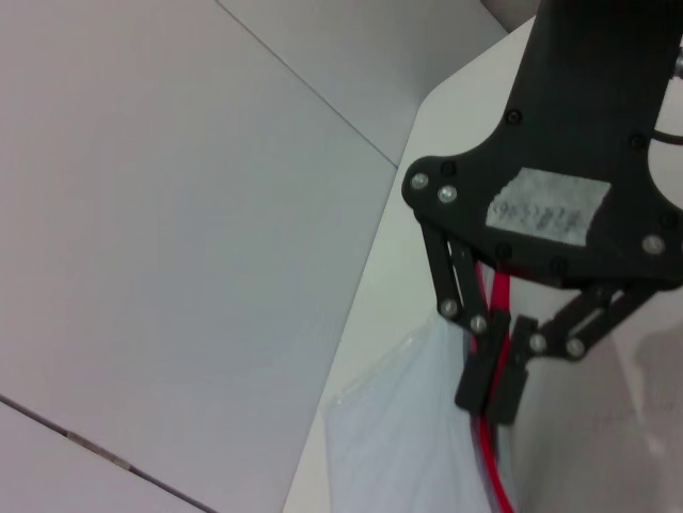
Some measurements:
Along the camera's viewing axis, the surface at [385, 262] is 61.7 cm out.
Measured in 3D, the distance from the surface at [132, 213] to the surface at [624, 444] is 35.8 cm.
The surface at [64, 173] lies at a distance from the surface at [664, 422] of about 39.9 cm.
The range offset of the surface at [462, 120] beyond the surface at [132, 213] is 15.9 cm.
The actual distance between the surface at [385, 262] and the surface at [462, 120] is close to 16.3 cm.
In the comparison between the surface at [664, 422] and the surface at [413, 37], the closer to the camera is the surface at [664, 422].
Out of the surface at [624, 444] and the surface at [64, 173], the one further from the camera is the surface at [64, 173].
